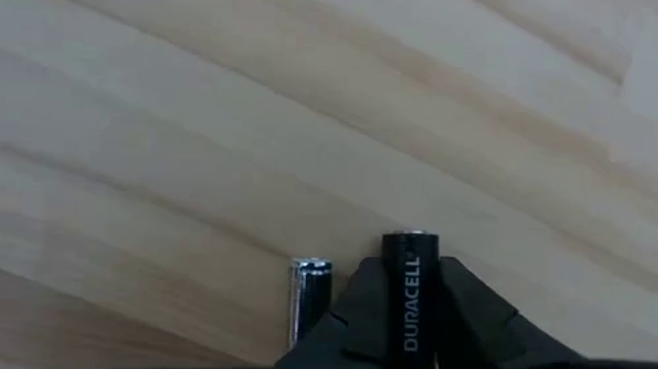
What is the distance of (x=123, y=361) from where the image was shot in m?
0.097

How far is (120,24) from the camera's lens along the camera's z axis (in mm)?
105

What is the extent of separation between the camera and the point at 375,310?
2.93 inches

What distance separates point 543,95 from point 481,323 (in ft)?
0.254

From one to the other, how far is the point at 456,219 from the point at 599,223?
0.142ft

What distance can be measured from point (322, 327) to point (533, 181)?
7.6cm

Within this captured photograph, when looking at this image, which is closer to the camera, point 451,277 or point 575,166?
point 451,277

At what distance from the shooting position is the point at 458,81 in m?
0.114

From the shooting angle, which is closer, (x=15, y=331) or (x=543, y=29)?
(x=15, y=331)

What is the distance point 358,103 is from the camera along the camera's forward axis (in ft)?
0.361

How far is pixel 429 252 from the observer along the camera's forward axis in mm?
97

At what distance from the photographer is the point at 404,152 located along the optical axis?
110 mm

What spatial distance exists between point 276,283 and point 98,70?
64mm

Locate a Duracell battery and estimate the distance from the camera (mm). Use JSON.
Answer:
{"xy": [408, 307], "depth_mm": 93}

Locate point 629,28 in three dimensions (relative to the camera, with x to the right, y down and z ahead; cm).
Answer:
(9.0, -4.7, 12.3)

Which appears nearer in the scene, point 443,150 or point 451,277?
point 451,277

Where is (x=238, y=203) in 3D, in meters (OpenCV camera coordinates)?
(-0.021, 0.005, 0.104)

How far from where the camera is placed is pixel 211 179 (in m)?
0.104
